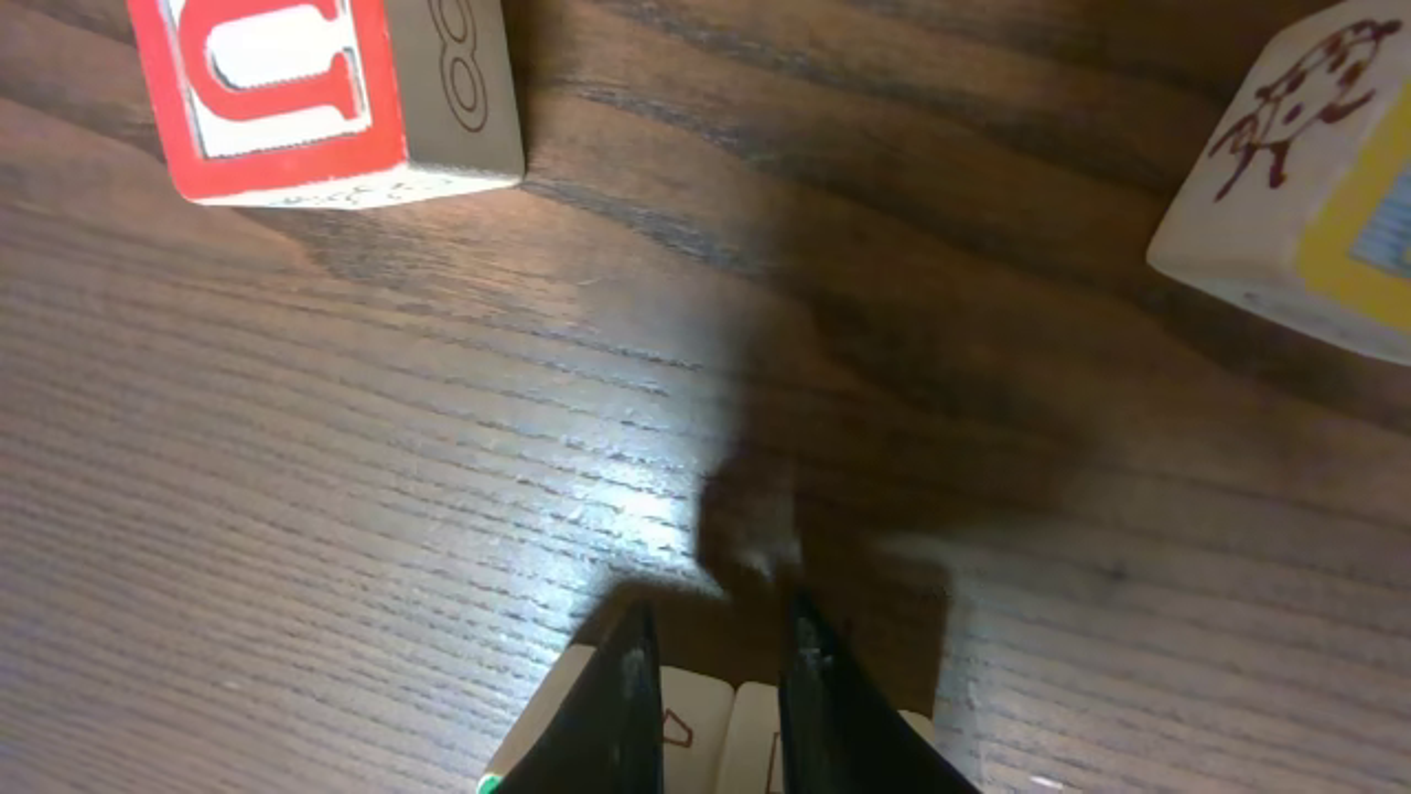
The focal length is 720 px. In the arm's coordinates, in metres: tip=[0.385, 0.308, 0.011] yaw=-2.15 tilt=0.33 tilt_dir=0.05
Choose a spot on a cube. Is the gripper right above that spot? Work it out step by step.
Cube: pixel (336, 100)
Spot straight below the gripper: (720, 598)
Error right in the image ≈ -0.036 m
Error up in the image ≈ 0.067 m
Image right, in the arm's axes = (cos(yaw), sin(yaw)) = (cos(-2.15), sin(-2.15)) = (-0.547, -0.837)
Image up, in the arm's axes = (-sin(yaw), cos(yaw)) = (0.837, -0.547)
Move = error right × image right + error up × image up = -0.036 × (-0.547, -0.837) + 0.067 × (0.837, -0.547) = (0.076, -0.007) m
Target = tip + move = (0.385, 0.308) + (0.076, -0.007) = (0.461, 0.301) m
Distance to move = √(0.076² + (-0.007)²) = 0.076 m
Lined up (within 0.02 m)? 0.076 ≥ 0.02, so no
